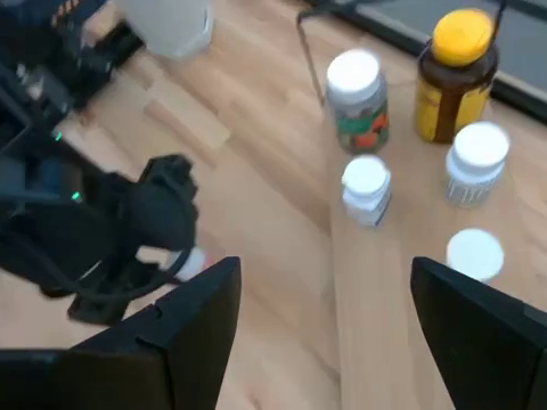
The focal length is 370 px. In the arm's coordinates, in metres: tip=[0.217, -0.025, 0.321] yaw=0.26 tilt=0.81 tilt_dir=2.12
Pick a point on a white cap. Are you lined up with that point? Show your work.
White cap: at (474, 252)
Going straight down, the gripper lands at: (389, 338)
Offset right in the image ≈ 0.080 m
Offset up in the image ≈ 0.064 m
Image right, in the arm's axes = (cos(yaw), sin(yaw)) = (cos(0.26), sin(0.26)) = (0.966, 0.257)
Image up, in the arm's axes = (-sin(yaw), cos(yaw)) = (-0.257, 0.966)
Move = offset right × image right + offset up × image up = 0.080 × (0.966, 0.257) + 0.064 × (-0.257, 0.966) = (0.061, 0.082) m
Target = tip + move = (0.217, -0.025) + (0.061, 0.082) = (0.278, 0.057) m
Distance to move = √(0.061² + 0.082²) = 0.102 m
Lined up (within 0.02 m)? 0.102 ≥ 0.02, so no
